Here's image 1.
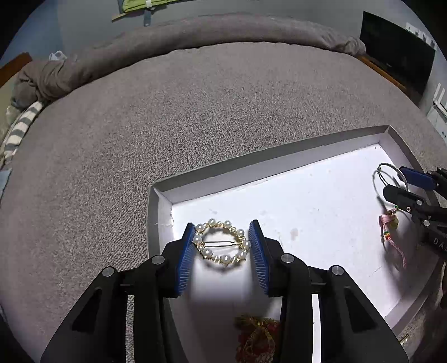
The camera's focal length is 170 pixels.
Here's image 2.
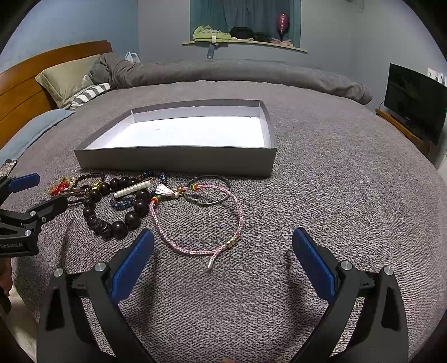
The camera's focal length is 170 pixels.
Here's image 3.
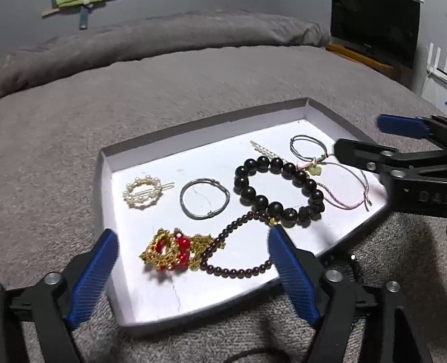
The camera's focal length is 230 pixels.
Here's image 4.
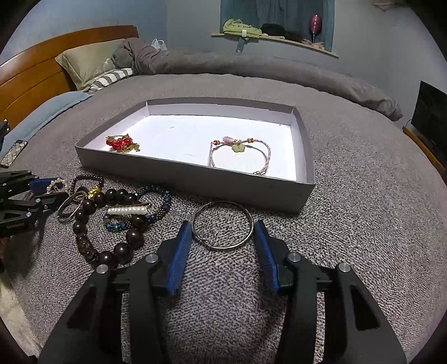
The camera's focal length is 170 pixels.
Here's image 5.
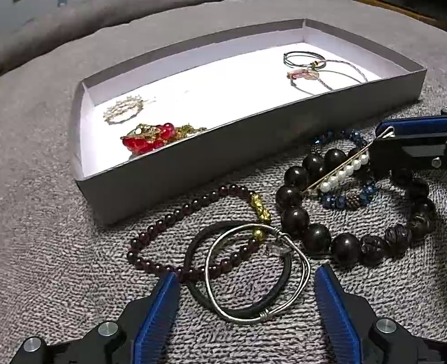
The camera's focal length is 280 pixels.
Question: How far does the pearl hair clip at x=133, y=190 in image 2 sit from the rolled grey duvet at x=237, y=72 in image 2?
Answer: Around 78.9 cm.

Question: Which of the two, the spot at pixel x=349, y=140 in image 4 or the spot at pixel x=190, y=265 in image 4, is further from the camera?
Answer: The spot at pixel x=349, y=140 in image 4.

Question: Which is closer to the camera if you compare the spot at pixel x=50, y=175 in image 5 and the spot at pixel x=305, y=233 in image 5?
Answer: The spot at pixel x=305, y=233 in image 5.

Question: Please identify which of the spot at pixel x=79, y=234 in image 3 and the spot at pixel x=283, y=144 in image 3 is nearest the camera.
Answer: The spot at pixel x=79, y=234 in image 3.

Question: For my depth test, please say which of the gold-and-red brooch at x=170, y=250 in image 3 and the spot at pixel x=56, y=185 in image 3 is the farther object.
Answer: The spot at pixel x=56, y=185 in image 3.

